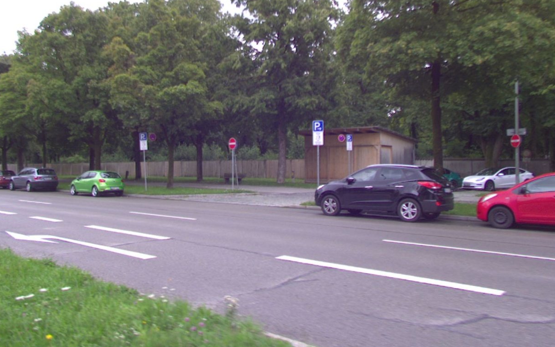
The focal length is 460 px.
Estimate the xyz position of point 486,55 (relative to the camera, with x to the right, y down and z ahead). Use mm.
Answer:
(6694, -3693, 15043)

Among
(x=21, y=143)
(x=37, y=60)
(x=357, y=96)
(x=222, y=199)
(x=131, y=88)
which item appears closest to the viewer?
(x=222, y=199)

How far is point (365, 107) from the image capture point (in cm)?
3804

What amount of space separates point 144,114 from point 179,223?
42.8ft

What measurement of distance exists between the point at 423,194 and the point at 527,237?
124 inches

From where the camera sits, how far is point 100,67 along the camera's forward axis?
31.8 meters

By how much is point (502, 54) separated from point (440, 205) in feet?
15.0

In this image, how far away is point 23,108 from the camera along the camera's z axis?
3398 centimetres

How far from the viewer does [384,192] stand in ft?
45.8

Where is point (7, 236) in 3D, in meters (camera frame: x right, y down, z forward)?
(-5.66, 1.29, 9.28)

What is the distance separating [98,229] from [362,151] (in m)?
23.8

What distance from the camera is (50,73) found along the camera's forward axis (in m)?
30.4

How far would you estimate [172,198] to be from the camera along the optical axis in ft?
78.5

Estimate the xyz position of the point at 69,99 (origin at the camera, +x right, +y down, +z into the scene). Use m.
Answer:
(-14.07, -4.87, 29.92)

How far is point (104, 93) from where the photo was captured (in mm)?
28392

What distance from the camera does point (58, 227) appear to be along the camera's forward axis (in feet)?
36.1

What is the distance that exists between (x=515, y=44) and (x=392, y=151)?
2015 centimetres

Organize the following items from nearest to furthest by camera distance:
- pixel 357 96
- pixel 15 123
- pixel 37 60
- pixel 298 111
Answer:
1. pixel 298 111
2. pixel 37 60
3. pixel 15 123
4. pixel 357 96

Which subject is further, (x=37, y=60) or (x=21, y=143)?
(x=21, y=143)

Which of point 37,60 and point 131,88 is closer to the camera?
point 131,88

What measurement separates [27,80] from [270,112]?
16.1 meters

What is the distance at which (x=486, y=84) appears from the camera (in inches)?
619

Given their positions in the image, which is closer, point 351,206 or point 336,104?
point 351,206
